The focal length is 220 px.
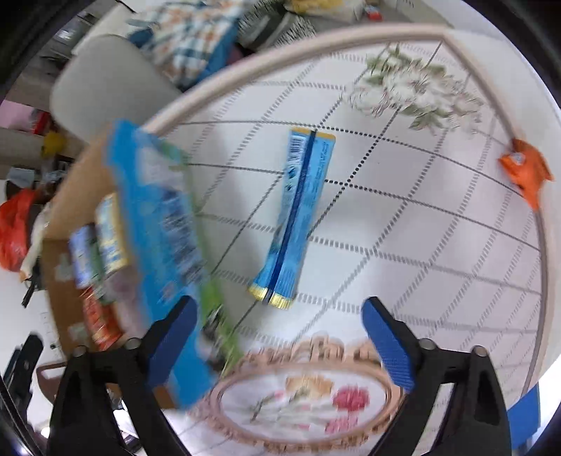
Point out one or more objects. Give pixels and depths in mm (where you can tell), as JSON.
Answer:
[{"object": "tabletop", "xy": [438, 245], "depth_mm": 168}, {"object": "orange wrapper", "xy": [526, 170]}, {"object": "blue packet", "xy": [157, 224], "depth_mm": 151}, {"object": "long blue sachet", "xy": [298, 218], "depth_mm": 187}]

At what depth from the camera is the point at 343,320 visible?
0.193 metres

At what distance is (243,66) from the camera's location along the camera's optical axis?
215mm

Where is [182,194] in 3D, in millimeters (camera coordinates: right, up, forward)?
(-97, 44, 202)

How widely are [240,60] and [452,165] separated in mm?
799

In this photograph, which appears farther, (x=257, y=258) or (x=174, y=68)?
(x=174, y=68)

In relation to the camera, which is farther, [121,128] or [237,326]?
[237,326]

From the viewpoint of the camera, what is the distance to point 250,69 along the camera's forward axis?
0.698 feet

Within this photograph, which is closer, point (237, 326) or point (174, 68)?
point (237, 326)

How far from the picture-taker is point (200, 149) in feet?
0.750

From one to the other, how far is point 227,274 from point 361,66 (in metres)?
0.286

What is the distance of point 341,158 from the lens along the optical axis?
0.191 m

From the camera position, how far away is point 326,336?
0.197 metres

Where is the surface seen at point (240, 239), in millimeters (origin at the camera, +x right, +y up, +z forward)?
(-39, -1, 217)

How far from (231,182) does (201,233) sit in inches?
2.49

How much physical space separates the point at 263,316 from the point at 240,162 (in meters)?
0.162

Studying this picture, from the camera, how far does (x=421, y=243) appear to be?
17.3 centimetres

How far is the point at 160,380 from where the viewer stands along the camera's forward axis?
0.062m
